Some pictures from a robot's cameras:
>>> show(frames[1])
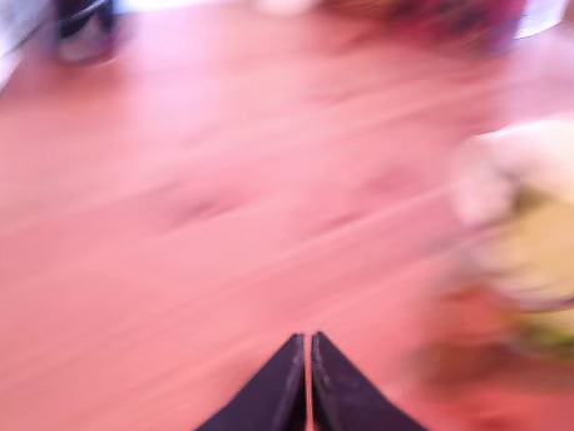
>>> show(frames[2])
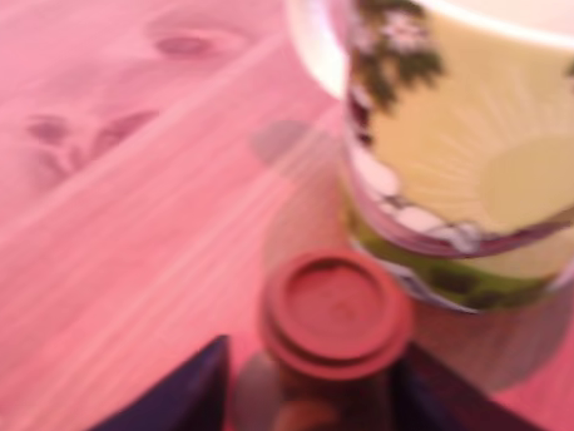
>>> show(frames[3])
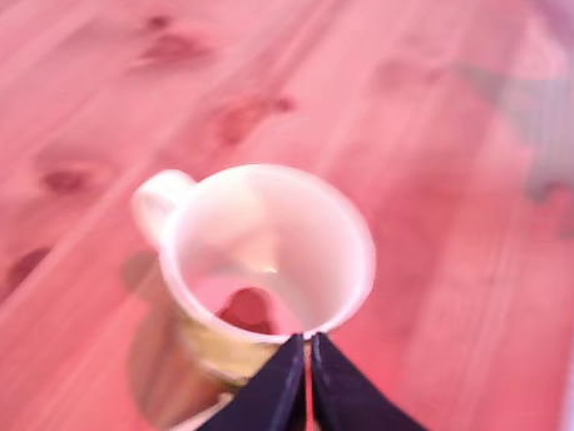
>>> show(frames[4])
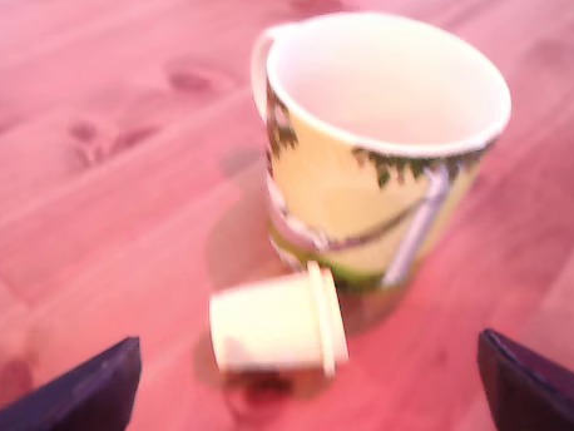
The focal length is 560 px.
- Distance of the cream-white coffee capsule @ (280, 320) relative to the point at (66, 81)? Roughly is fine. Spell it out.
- Twenty centimetres.
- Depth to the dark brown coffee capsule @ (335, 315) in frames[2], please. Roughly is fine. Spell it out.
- Eleven centimetres.
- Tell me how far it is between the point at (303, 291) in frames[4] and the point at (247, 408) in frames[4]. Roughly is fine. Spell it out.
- Four centimetres.
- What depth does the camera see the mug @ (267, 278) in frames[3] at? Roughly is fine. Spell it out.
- Thirty centimetres.
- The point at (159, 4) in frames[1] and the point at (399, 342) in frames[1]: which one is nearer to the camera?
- The point at (399, 342) in frames[1].
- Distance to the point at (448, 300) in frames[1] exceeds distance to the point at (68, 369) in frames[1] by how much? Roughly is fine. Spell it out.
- Five centimetres.
